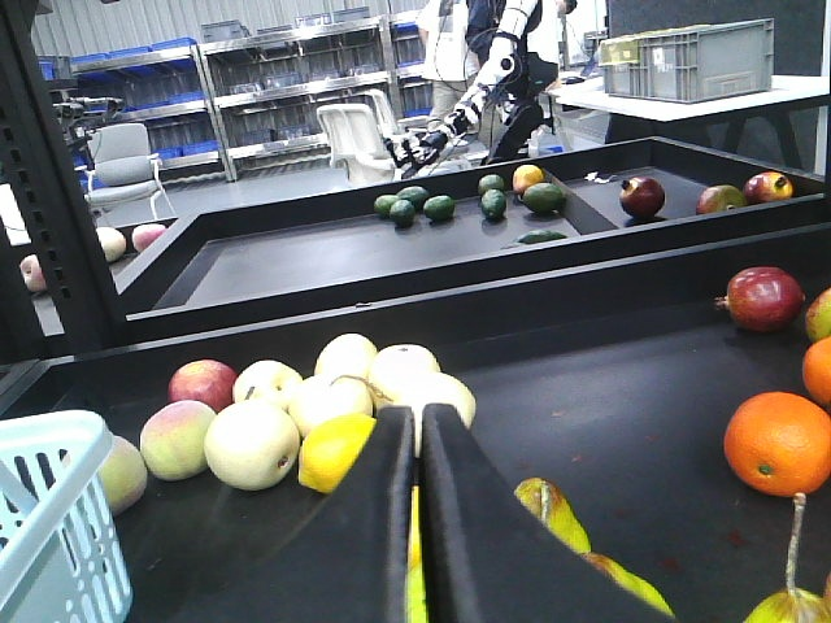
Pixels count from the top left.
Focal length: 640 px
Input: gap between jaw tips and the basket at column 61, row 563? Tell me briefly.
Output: I'd put it at 39.0 cm.
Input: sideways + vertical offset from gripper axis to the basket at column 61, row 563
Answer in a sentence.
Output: It's 21.8 cm left and 23.5 cm down in the gripper's frame.
